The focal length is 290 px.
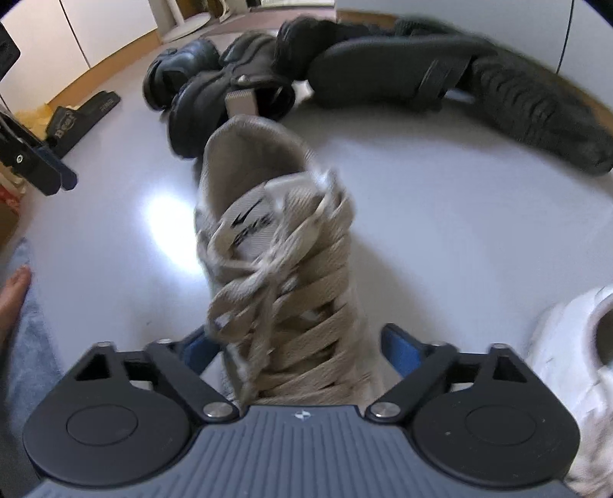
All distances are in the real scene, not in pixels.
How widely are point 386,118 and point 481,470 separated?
0.39m

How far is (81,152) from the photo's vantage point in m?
0.44

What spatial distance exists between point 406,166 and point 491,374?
10.72 inches

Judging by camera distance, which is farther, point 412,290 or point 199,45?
point 199,45

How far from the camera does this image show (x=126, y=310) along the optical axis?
241 millimetres

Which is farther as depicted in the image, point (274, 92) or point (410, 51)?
point (274, 92)

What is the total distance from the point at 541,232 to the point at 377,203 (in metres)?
0.19

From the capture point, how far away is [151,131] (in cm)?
40.8

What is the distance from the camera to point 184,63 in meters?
0.34

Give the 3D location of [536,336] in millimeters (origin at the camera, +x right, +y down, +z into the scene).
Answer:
(187, 61, 166)

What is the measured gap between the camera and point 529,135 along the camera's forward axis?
0.894 ft

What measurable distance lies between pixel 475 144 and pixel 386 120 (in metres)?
0.12

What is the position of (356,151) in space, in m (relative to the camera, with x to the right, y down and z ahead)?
(0.061, -0.127, 0.309)

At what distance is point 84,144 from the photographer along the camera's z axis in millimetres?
460

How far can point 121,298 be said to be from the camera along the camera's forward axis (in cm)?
24.9

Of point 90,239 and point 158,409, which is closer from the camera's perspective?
point 158,409

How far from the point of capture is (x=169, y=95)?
15.93 inches
